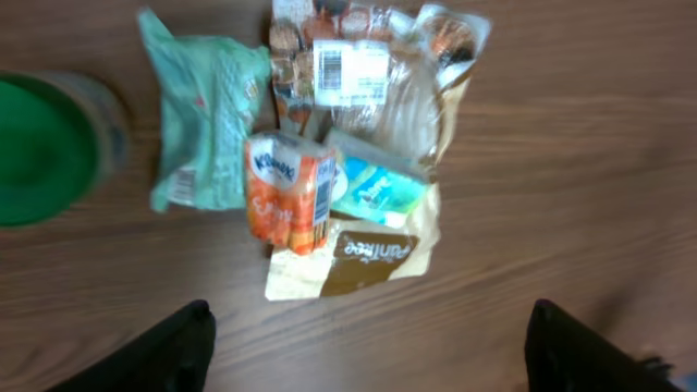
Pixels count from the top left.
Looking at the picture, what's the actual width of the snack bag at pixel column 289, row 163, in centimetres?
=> Best guess: 5.3 centimetres.
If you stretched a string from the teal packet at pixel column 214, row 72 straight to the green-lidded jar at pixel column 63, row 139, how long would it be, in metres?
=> The distance is about 0.081 metres.
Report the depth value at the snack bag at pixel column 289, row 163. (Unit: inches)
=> 8.0 inches or so.
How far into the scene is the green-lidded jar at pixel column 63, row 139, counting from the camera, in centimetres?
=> Roughly 15.2 centimetres from the viewpoint.
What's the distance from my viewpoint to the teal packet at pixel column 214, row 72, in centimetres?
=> It's 19.8 centimetres away.
